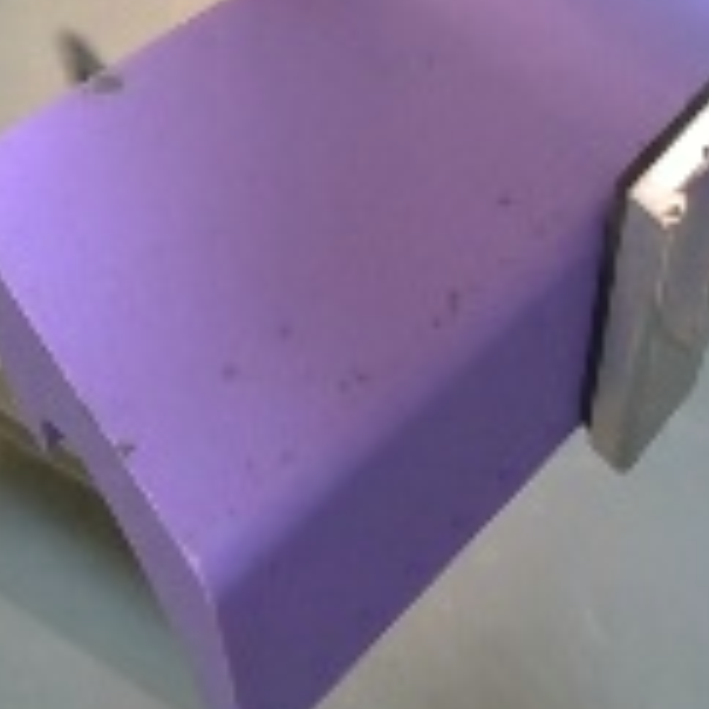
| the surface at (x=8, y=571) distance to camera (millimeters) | 331 |
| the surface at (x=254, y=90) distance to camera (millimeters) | 125 |
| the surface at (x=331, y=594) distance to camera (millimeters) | 102 |
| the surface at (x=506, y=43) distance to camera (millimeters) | 129 |
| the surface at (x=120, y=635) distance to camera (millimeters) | 314 |
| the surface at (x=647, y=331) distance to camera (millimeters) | 112 |
